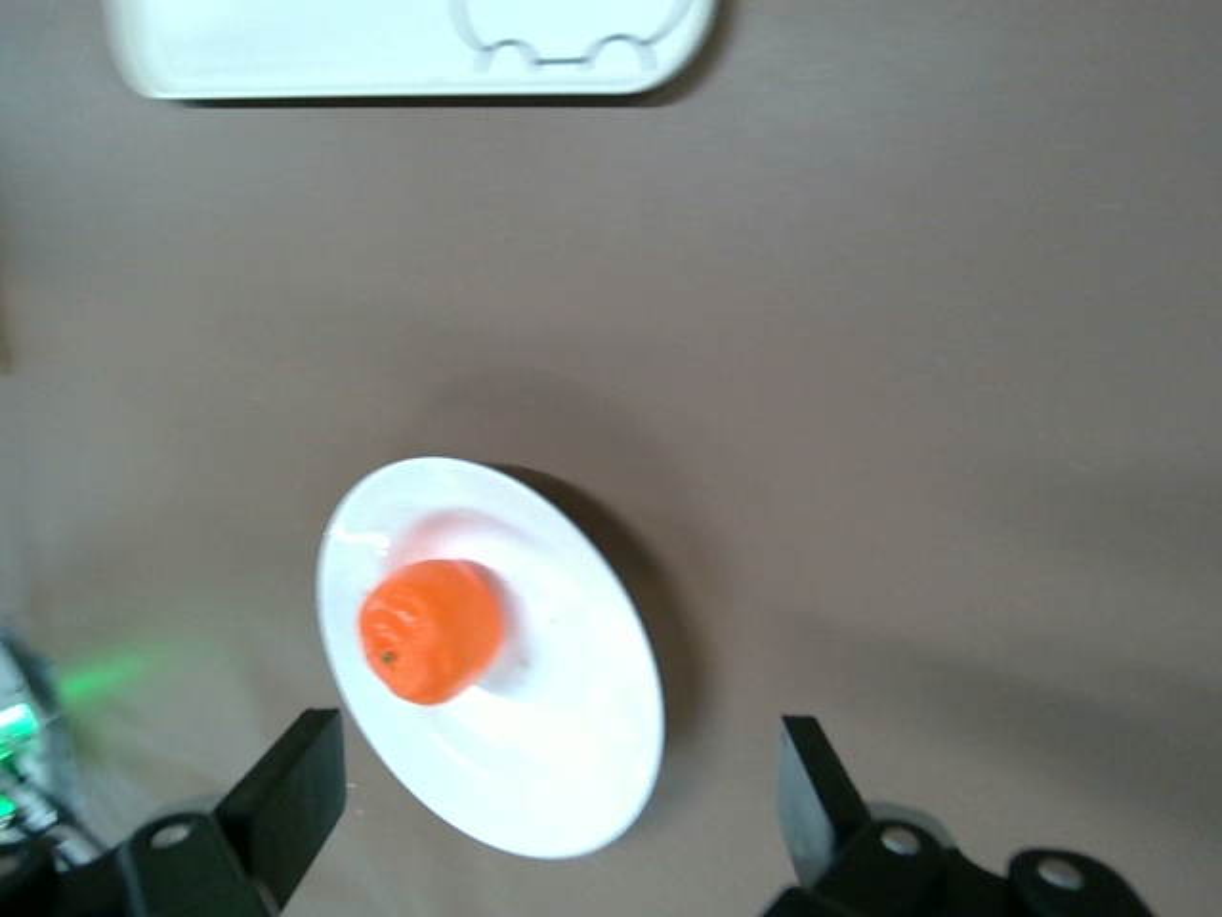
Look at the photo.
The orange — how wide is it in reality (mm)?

72mm

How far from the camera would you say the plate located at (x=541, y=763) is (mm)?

406mm

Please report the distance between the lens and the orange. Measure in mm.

370mm

